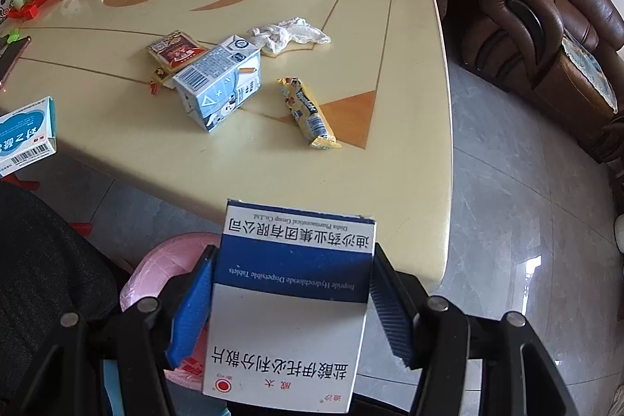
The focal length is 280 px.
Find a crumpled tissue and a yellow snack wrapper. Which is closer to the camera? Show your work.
Crumpled tissue: at (288, 34), depth ≈ 35.3 cm
Yellow snack wrapper: at (309, 112), depth ≈ 28.5 cm
Depths: 28.5 < 35.3
Closer to the camera: yellow snack wrapper
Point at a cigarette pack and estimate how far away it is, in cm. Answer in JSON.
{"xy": [176, 50], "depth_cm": 32.3}
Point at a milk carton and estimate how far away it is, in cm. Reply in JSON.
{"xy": [219, 87], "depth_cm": 25.1}
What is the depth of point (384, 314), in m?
0.09
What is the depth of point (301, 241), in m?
0.10
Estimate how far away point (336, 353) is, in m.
0.09
